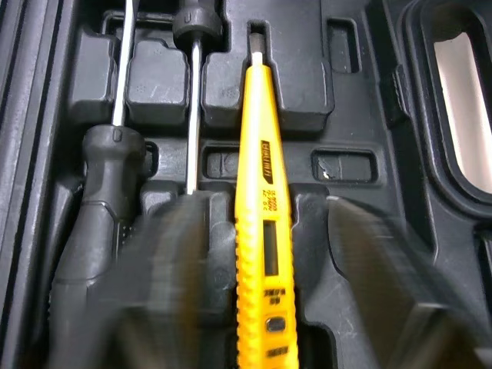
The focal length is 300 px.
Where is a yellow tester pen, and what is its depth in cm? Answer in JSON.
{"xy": [267, 345], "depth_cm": 9.4}
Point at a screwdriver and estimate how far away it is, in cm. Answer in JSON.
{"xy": [113, 149], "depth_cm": 9.8}
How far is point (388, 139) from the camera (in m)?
0.124
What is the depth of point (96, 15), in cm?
12.2
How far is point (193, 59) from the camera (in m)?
0.115
